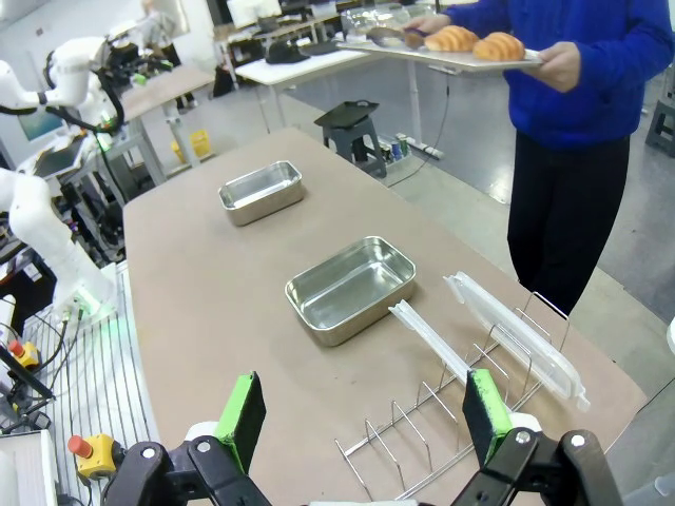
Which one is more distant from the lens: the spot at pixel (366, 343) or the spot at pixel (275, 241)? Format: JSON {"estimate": "spot at pixel (275, 241)"}
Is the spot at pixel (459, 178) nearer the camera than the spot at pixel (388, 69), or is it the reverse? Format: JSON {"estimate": "spot at pixel (459, 178)"}
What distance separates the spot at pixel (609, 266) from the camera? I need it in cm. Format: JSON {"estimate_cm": 160}
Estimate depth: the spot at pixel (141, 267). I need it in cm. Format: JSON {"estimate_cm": 80}
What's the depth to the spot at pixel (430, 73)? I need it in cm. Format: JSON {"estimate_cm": 400}
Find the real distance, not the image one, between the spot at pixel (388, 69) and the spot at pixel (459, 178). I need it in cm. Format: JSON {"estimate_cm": 266}
